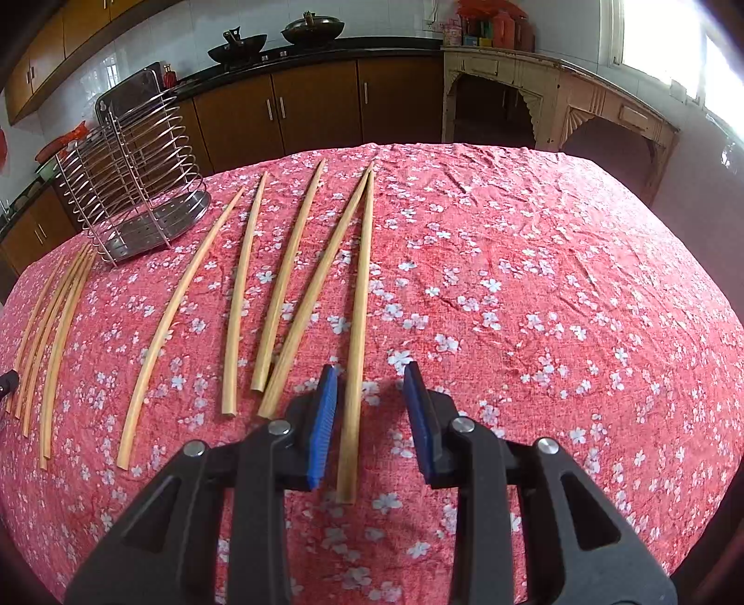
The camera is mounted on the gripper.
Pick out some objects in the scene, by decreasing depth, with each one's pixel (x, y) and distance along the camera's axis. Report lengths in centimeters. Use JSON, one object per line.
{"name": "wooden chopstick", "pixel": [273, 391], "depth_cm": 11.7}
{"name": "wooden chopstick", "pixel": [229, 405], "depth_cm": 11.3}
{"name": "wooden chopstick", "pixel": [347, 476], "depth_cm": 9.6}

